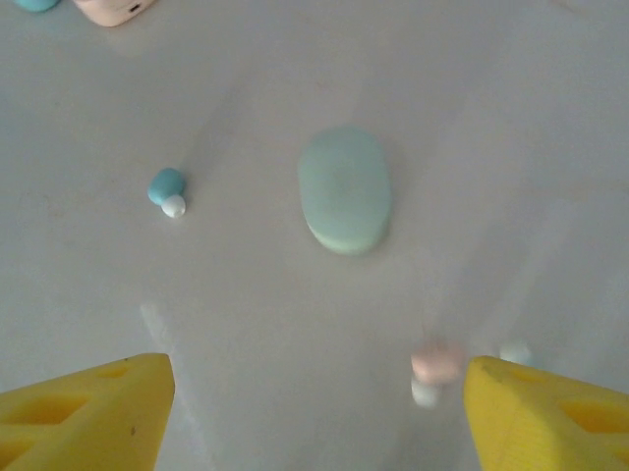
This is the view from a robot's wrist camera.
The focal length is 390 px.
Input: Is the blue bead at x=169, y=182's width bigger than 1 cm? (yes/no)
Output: Yes.
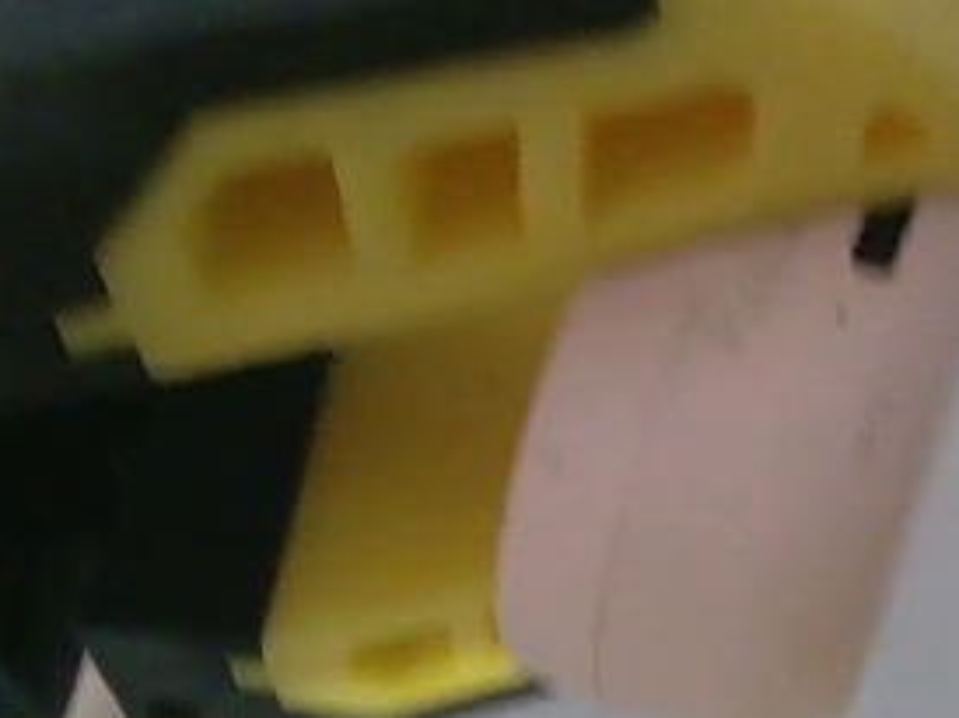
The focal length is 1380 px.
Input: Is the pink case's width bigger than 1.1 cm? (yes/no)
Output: Yes.
